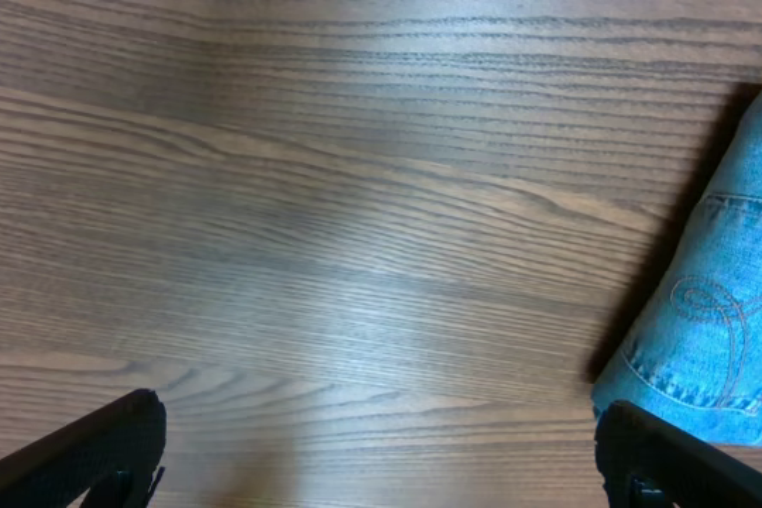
The lateral move that lines the hand up with the jeans at x=723, y=361 is 8.2 in right.
Ignoring sideways offset, the jeans at x=723, y=361 are ahead of the fingertips along the gripper's axis by 5.9 in.
